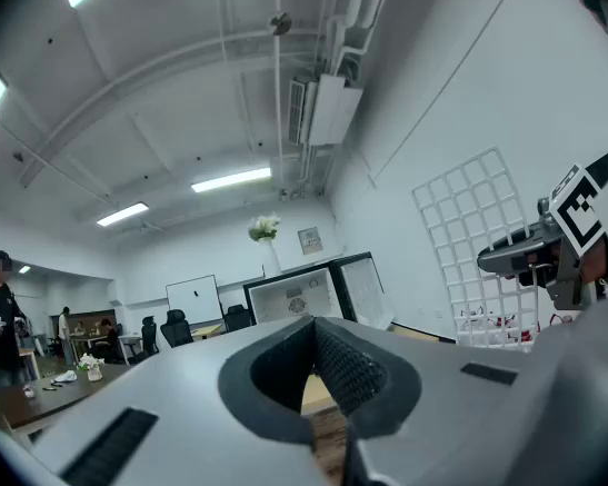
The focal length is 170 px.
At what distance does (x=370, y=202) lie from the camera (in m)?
2.361

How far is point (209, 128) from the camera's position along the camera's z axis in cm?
192.8

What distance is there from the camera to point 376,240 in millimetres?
2465

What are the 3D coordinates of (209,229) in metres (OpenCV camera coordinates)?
(-2.147, -0.287, 3.546)

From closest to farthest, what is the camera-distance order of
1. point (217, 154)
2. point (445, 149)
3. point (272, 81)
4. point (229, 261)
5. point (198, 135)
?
point (445, 149), point (272, 81), point (198, 135), point (217, 154), point (229, 261)

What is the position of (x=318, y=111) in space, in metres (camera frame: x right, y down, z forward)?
(0.157, -1.522, 1.630)

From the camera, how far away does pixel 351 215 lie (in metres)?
3.002

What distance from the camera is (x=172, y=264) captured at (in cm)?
329.3

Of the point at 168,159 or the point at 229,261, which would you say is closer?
the point at 168,159

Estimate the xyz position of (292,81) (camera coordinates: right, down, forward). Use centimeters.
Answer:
(-12.8, -162.2, 128.1)

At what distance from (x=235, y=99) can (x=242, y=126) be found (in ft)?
1.457

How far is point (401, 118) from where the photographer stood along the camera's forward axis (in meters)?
1.342

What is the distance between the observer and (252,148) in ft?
8.194

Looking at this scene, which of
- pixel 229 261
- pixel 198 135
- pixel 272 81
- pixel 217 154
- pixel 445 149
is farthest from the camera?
pixel 229 261

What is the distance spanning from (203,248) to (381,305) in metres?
3.700

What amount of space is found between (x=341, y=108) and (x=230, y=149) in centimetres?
184.0

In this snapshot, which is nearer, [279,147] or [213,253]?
[279,147]

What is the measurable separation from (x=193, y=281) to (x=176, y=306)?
69.9 cm

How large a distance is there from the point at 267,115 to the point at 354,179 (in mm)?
1690

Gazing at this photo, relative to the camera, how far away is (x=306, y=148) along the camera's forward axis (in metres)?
2.552

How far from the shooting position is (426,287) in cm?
166.7

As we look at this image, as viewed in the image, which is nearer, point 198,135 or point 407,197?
point 407,197

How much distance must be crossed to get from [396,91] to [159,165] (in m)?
3.480
